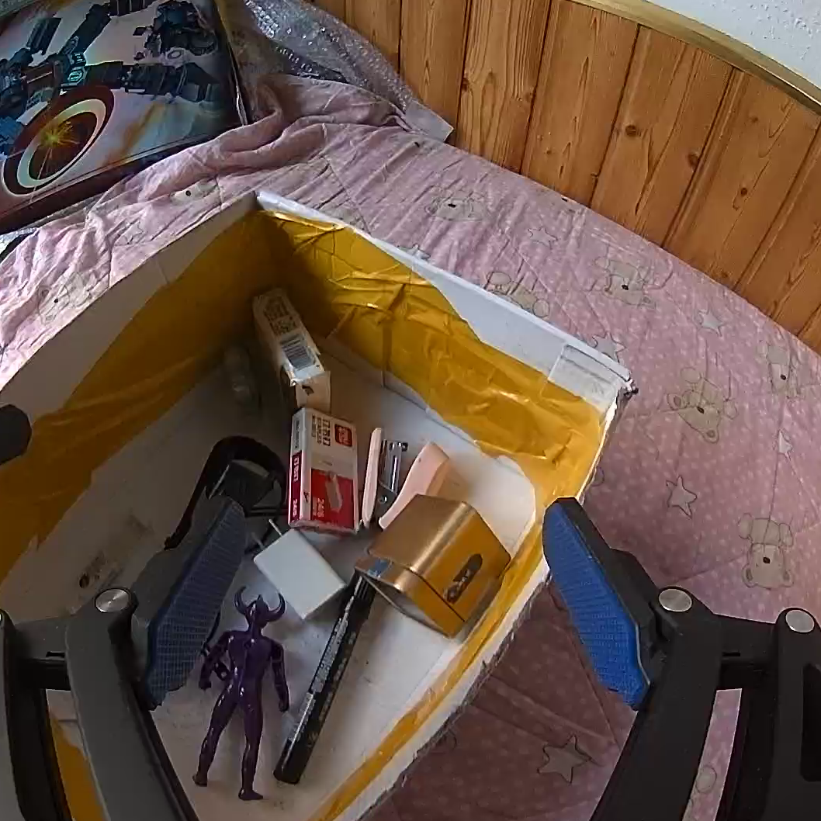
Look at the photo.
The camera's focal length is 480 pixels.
**Question:** Pulling a string tight with the purple figurine as the anchor and the pink stapler as the far end, which way does it stretch in the image, left or right?
**Answer:** Right

**Question:** Suppose a haze effect is added that grows stronger toward the top of the picture; which of the purple figurine or the pink stapler looks hazier?
**Answer:** The pink stapler

